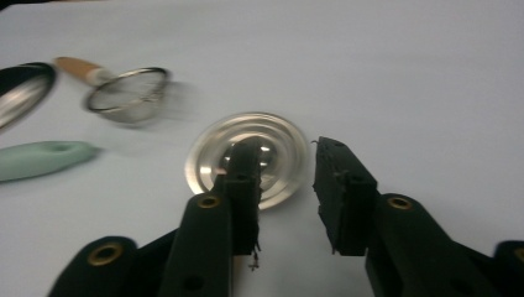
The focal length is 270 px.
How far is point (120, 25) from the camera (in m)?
0.374
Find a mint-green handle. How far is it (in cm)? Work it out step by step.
Pixel: (35, 159)
Edges: (45, 142), (50, 172)
Apparent size = √((50 − 45)² + (172 − 142)²) = 30 px
Physical size ≈ 2.4 cm
Depth = focal length × physical size / apparent size = 270 × 2.4 / 30 = 21.6 cm
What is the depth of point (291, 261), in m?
0.140
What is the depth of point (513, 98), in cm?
17.9
